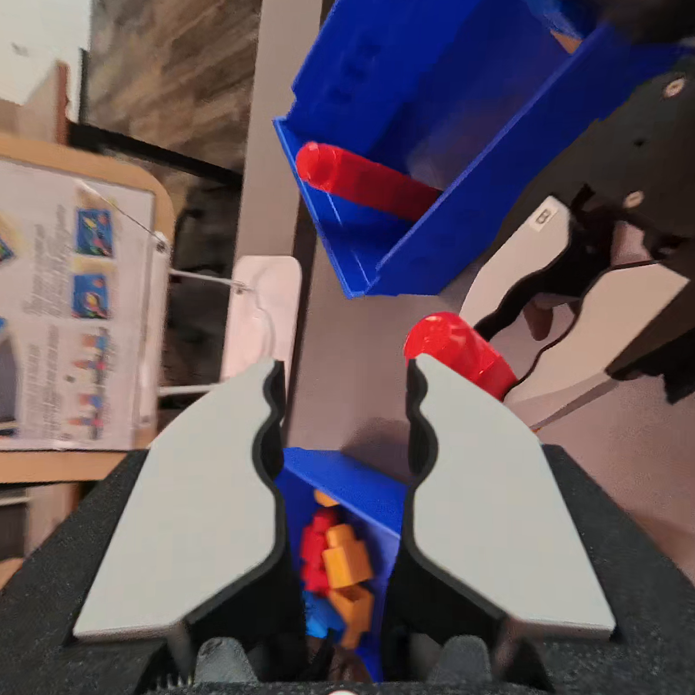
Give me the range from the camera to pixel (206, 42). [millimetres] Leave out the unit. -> 2462
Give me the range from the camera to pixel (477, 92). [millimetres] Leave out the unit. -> 420
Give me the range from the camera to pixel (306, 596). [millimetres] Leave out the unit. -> 471
